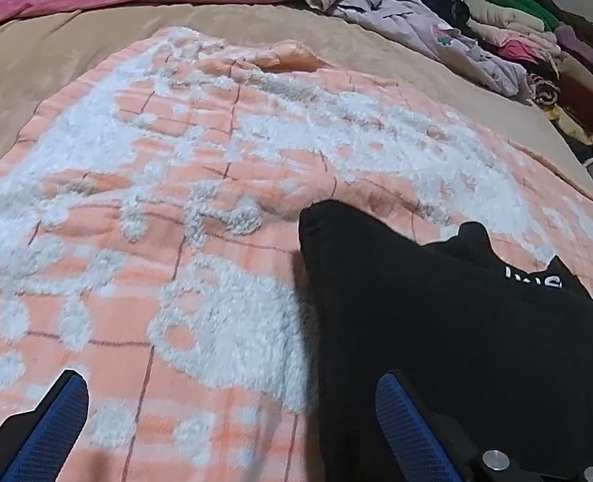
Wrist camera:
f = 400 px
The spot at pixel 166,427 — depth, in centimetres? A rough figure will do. 14 centimetres
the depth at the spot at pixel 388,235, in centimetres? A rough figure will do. 22 centimetres
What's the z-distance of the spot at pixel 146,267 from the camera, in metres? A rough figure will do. 0.19 metres
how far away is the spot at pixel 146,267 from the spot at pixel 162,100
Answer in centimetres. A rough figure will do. 19 centimetres
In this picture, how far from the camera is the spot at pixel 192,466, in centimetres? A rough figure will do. 13 centimetres
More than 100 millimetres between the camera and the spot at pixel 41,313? yes
